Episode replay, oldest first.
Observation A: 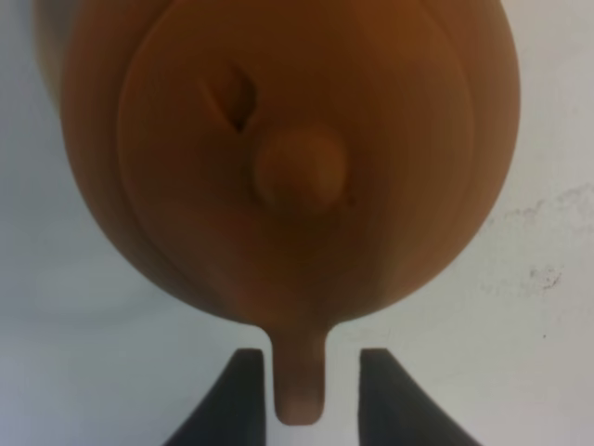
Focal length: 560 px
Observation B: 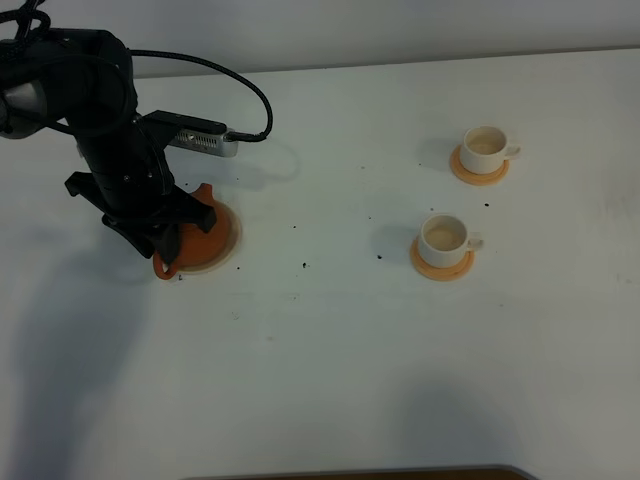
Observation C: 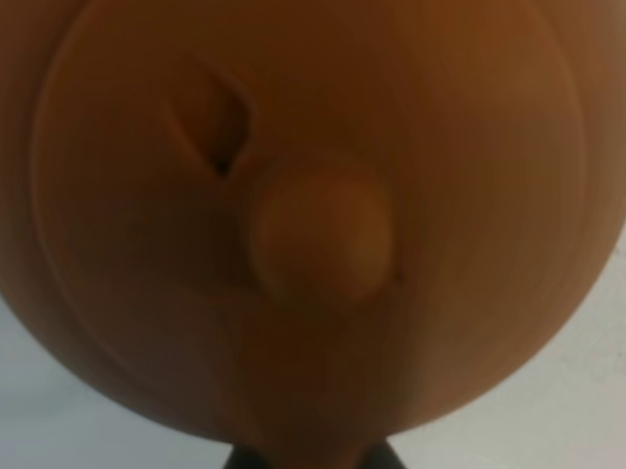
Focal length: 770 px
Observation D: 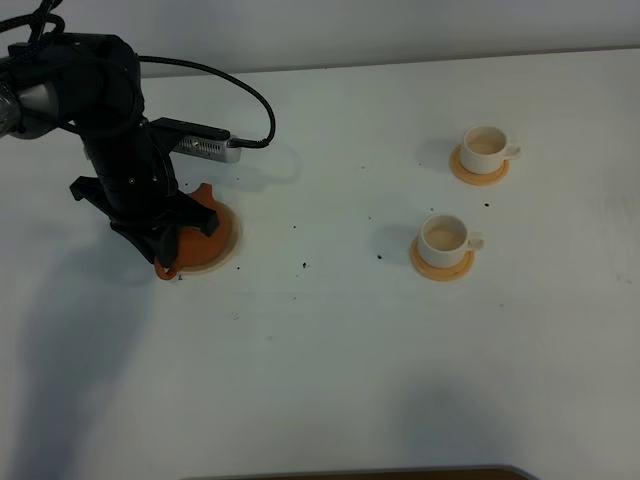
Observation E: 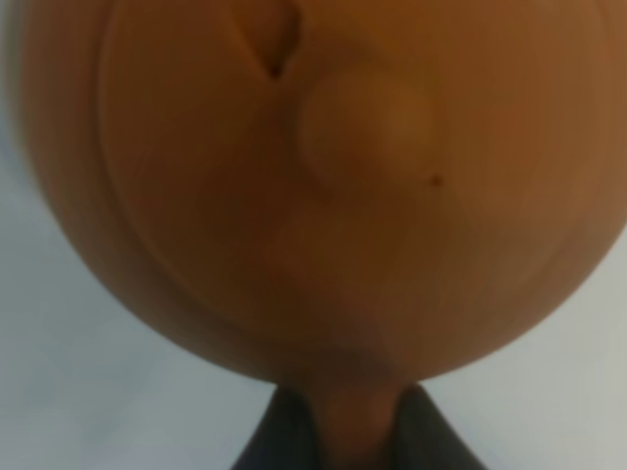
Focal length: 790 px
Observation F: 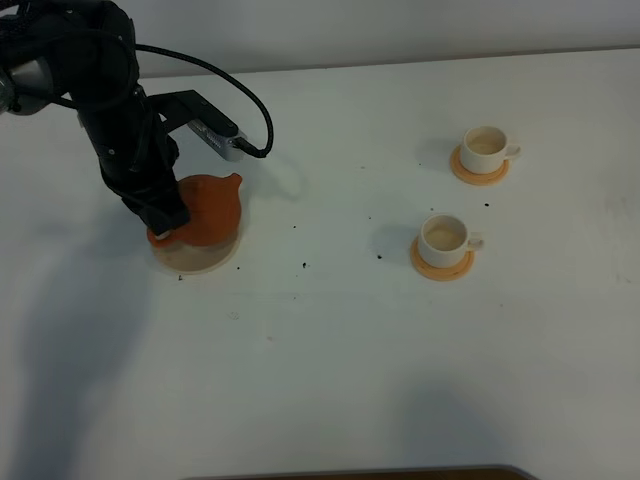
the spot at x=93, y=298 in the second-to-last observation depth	20.0 centimeters
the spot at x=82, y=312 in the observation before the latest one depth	20.2 centimeters
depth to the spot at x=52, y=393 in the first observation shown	20.2 centimeters
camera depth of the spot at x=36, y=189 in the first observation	16.3 centimeters
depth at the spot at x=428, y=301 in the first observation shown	19.5 centimeters
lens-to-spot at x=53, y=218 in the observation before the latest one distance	18.7 centimeters
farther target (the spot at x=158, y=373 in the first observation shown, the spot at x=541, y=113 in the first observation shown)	The spot at x=158, y=373 in the first observation shown
